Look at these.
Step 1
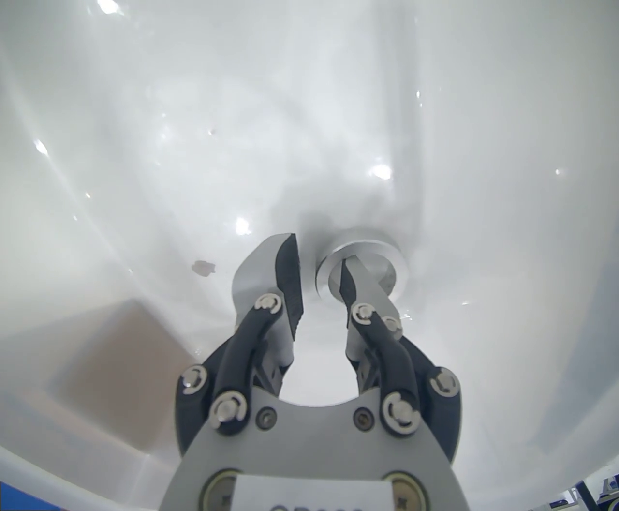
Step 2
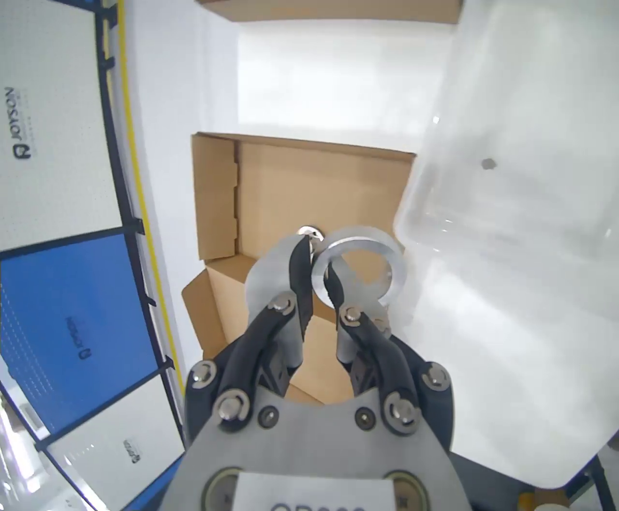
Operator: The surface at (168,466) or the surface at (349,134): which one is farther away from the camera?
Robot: The surface at (168,466)
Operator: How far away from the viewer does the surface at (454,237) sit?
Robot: About 25.1 cm
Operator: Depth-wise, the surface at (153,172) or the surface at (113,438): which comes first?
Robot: The surface at (153,172)
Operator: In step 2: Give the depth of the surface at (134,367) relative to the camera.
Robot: About 153.0 cm
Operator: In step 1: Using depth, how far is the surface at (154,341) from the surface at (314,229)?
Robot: About 12.3 cm
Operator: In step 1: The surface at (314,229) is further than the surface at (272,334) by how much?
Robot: About 3.3 cm
